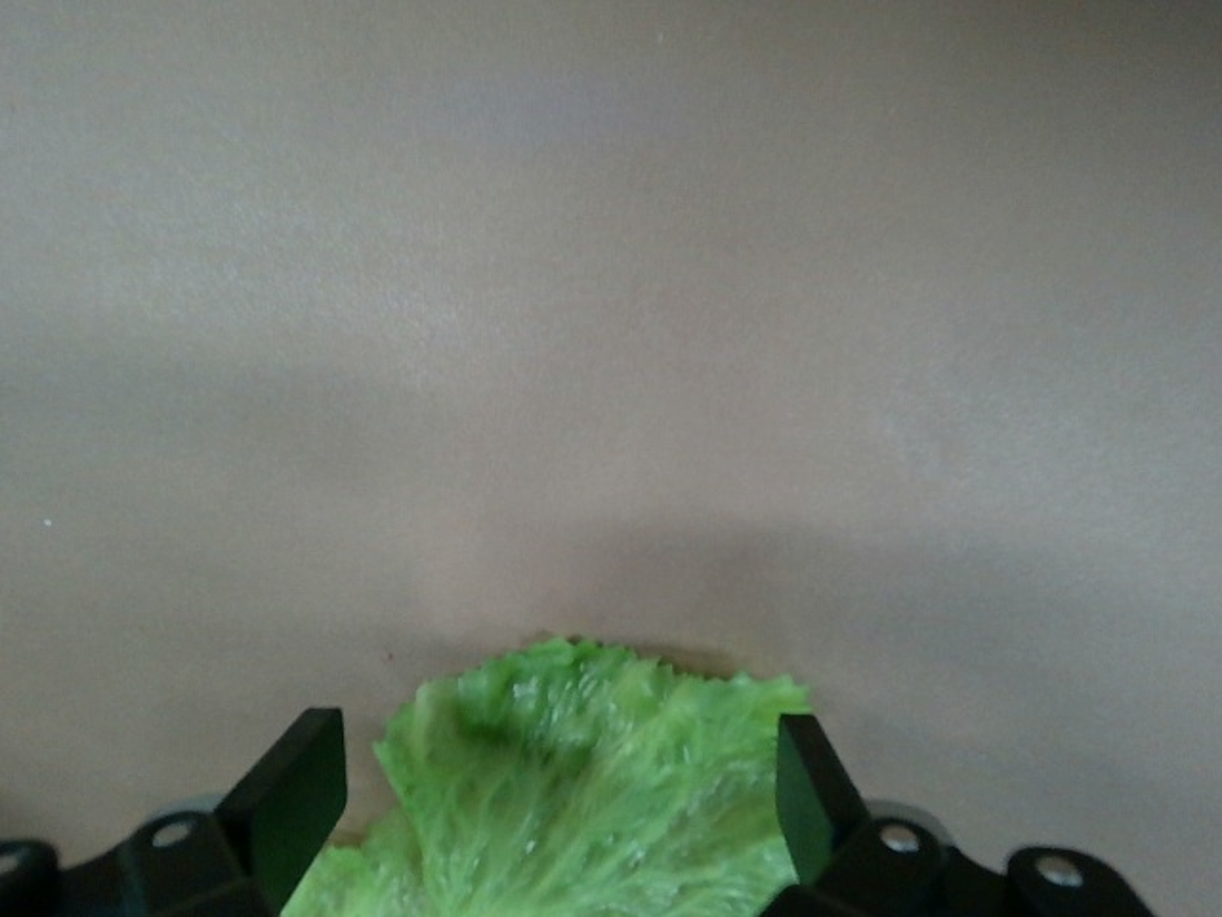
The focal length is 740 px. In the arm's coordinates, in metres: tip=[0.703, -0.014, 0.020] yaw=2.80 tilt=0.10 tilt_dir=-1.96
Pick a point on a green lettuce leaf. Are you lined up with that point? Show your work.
Green lettuce leaf: pixel (575, 778)
Going straight down, the gripper lands at: (570, 701)
Offset right in the picture ≈ 0.001 m
Offset up in the picture ≈ -0.018 m
Picture right, in the arm's axes = (cos(yaw), sin(yaw)) = (cos(2.80), sin(2.80)) = (-0.942, 0.335)
Picture up, in the arm's axes = (-sin(yaw), cos(yaw)) = (-0.335, -0.942)
Move = offset right · picture right + offset up · picture up = 0.001 · (-0.942, 0.335) + (-0.018) · (-0.335, -0.942) = (0.005, 0.017) m
Goal = tip + move = (0.703, -0.014) + (0.005, 0.017) = (0.708, 0.003) m
Distance to move = √(0.005² + 0.017²) = 0.018 m
Lined up (within 0.02 m)? 0.018 < 0.02, so yes
